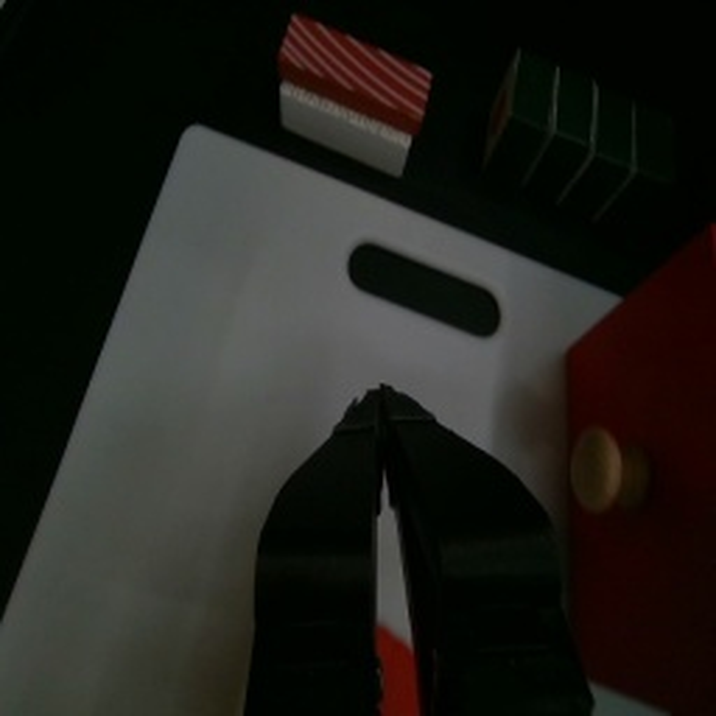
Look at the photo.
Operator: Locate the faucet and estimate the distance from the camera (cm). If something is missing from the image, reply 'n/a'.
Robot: n/a
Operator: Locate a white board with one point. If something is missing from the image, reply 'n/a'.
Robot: (225, 337)
